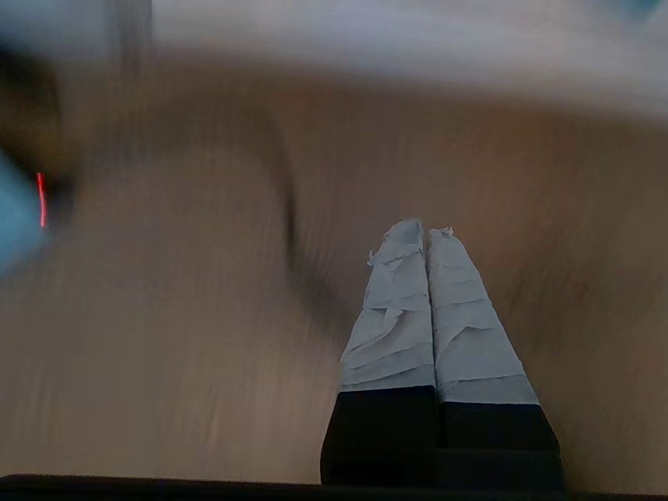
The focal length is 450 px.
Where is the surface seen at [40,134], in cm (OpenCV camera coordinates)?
(-33.4, -13.3, 55.4)

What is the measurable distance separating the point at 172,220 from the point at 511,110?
462mm

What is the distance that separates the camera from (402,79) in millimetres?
572

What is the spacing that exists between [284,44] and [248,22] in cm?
4.6

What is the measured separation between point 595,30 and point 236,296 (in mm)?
553

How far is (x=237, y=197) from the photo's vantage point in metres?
0.586

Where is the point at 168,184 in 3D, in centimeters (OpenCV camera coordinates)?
(-20.0, -8.1, 57.6)

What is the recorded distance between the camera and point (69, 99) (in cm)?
54.9

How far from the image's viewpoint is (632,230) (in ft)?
2.109

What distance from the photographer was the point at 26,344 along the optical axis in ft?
1.939

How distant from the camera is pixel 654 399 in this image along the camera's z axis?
2.320 feet

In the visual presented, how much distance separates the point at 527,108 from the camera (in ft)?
1.948

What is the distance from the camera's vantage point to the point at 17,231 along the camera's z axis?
1.687ft

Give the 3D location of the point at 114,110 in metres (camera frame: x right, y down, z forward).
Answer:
(-0.253, -0.163, 0.555)

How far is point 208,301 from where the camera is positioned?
1.988 feet

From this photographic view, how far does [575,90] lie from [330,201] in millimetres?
335

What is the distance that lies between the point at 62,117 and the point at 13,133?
0.056 meters

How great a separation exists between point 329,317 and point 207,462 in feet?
0.867
